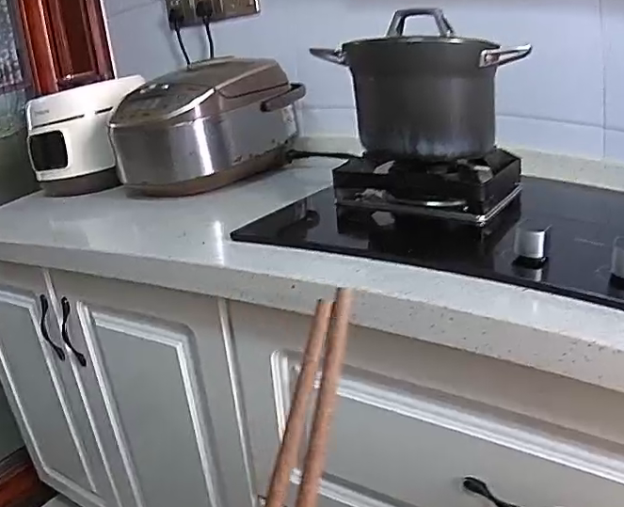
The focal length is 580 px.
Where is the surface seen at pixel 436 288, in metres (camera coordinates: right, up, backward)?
(0.114, -0.028, -0.526)

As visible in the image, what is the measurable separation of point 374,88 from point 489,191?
18.9 centimetres

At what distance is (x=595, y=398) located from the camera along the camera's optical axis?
1.481ft

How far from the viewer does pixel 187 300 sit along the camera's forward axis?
0.710 metres

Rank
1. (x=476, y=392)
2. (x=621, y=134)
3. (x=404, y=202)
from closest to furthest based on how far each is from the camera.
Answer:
1. (x=476, y=392)
2. (x=404, y=202)
3. (x=621, y=134)

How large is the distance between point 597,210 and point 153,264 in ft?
1.940

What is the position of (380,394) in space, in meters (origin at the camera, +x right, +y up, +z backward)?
(0.074, -0.146, -0.598)

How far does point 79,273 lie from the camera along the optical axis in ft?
2.697

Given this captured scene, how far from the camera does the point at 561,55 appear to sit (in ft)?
2.904

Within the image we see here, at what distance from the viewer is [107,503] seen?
1.098m

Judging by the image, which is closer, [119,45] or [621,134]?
[621,134]

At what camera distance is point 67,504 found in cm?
132.4

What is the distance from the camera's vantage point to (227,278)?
62.5 centimetres

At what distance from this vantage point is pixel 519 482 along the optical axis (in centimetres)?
52.7

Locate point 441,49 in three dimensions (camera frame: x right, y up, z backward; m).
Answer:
(0.157, 0.247, -0.653)

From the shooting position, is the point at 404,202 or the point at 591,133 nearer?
the point at 404,202

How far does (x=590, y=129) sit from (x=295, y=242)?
1.941ft

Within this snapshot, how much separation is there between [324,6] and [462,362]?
82.6 centimetres

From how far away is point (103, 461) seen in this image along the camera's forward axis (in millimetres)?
1029

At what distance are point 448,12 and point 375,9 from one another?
0.143m

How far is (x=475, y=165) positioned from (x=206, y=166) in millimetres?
439

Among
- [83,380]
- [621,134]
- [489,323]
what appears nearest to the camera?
[489,323]

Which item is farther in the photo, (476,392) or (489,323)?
(476,392)
